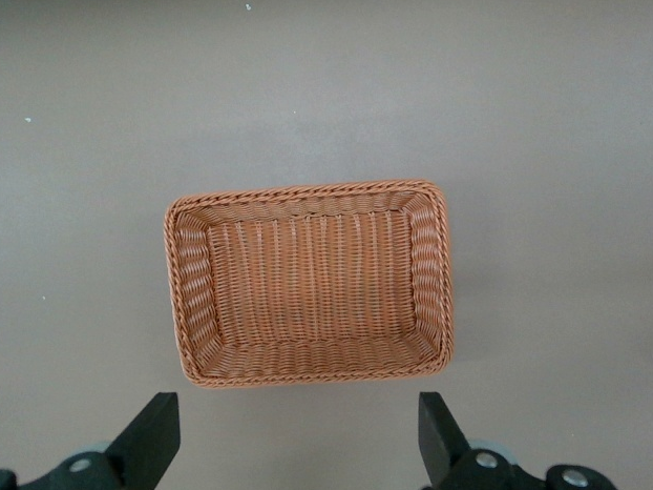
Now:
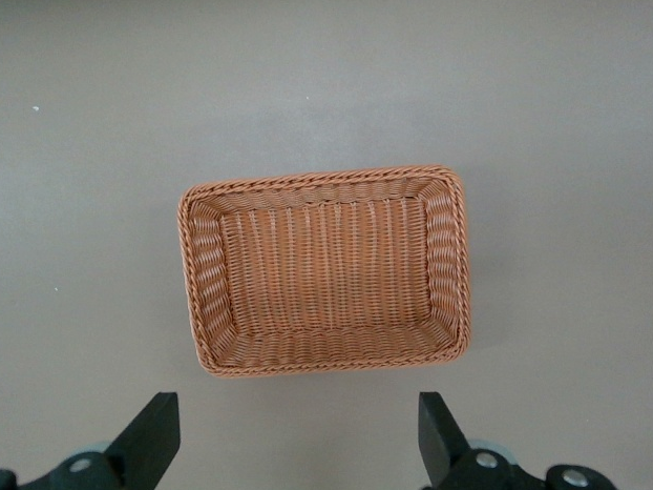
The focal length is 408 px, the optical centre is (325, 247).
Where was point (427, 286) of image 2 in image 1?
[412, 299]
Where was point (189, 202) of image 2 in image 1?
[175, 213]
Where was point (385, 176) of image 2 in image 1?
[369, 189]
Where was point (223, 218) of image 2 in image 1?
[210, 229]
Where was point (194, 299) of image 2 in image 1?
[179, 309]
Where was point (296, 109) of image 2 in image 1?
[283, 123]
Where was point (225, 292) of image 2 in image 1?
[211, 303]
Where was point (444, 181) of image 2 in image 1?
[427, 195]
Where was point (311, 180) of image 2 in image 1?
[295, 193]
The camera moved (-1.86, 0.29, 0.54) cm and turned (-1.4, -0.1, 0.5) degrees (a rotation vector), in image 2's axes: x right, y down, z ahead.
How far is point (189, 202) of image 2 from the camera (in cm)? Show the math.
Match in image 1: (175, 213)
Lens distortion: small
Without the rotation = (175, 213) rotated by (1.4, 0.1, -0.5) degrees = (175, 204)
Disparity in x = 175 − 189 = -14 px
Pixels from centre = 175 − 325 = -150 px
Depth = (focal length × move right − pixels from centre × move ahead) / disparity = (408 × (-1.86) − (-150) × 0.54) / (-14) = (-758.88 − (-81)) / (-14) = -677.88 / (-14) = 48.4 cm
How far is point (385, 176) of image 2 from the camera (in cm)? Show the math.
Match in image 1: (369, 189)
Lens distortion: small
Without the rotation = (369, 189) rotated by (1.4, 0.1, -0.5) degrees = (369, 178)
Disparity in x = 369 − 385 = -16 px
Pixels from centre = 369 − 325 = 44 px
Depth = (focal length × move right − pixels from centre × move ahead) / disparity = (408 × (-1.86) − 44 × 0.54) / (-16) = (-758.88 − 23.76) / (-16) = -782.64 / (-16) = 48.9 cm
